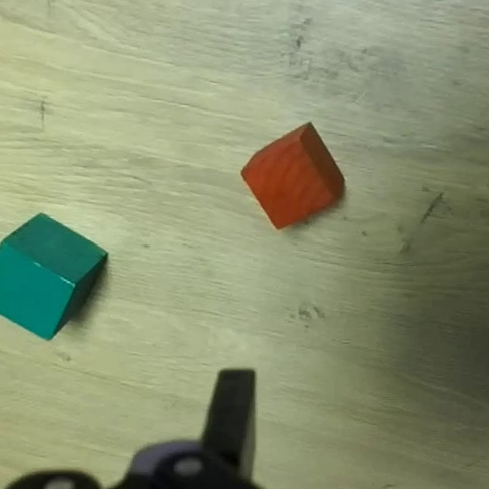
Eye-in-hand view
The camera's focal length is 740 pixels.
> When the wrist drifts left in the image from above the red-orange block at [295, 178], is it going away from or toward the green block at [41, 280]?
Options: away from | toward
toward
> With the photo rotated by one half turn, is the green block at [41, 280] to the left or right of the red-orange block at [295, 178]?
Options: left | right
right
